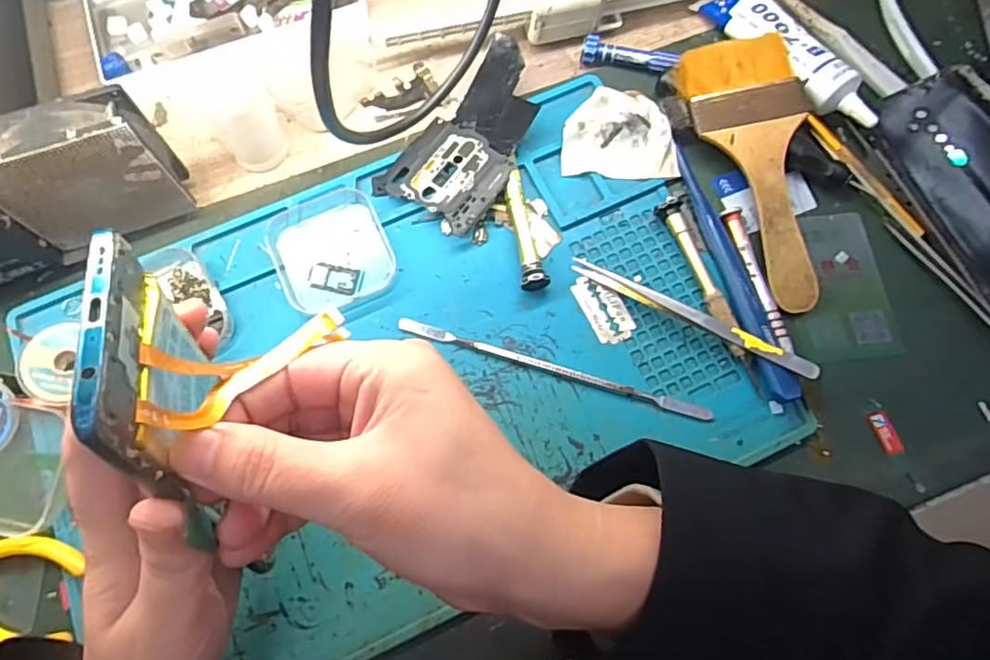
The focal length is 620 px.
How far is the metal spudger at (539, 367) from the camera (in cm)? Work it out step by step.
Edge pixels: (397, 324), (713, 419)
Real size across the line of sight ≈ 17.8 cm
Size in the image = √((713 − 397)² + (419 − 324)²) = 330 px
Distance from the camera = focal length × real size ÷ size in the image = 620 × 17.8 ÷ 330 = 33.4 cm
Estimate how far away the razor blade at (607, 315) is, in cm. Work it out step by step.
Edge pixels: (582, 276), (622, 343)
Real size across the line of sight ≈ 4.3 cm
Size in the image = √((622 − 582)² + (343 − 276)²) = 78 px
Distance from the camera = focal length × real size ÷ size in the image = 620 × 4.3 ÷ 78 = 34.2 cm
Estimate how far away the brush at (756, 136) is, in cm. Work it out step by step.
Edge pixels: (699, 46), (812, 311)
Real size across the line of sight ≈ 16.5 cm
Size in the image = √((812 − 699)² + (311 − 46)²) = 288 px
Distance from the camera = focal length × real size ÷ size in the image = 620 × 16.5 ÷ 288 = 35.5 cm
